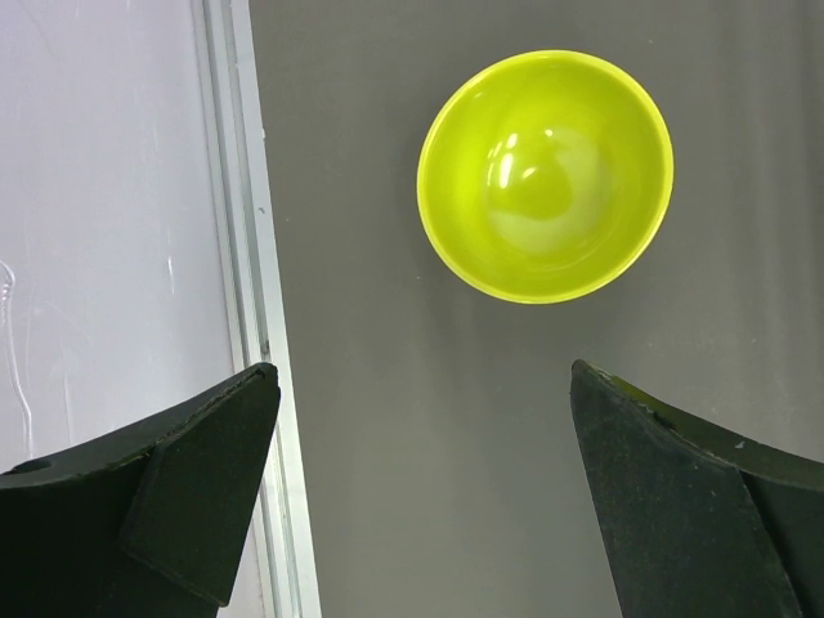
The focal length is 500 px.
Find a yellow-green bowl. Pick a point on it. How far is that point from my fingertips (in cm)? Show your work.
Where the fingertips would meet: at (421, 374), depth ≈ 14.9 cm
Yellow-green bowl: at (543, 174), depth ≈ 25.4 cm
Forward = object depth - fingertip depth = 25.4 - 14.9 = 10.5 cm
Right of the fingertips ≈ 6.2 cm
Down from the fingertips ≈ -8.8 cm
Distance = √(forward² + right² + down²) = √(10.5² + 6.2² + (-8.8)²) = 15.0 cm
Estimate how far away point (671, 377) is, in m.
0.262
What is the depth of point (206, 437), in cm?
10.2
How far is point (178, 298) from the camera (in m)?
0.364
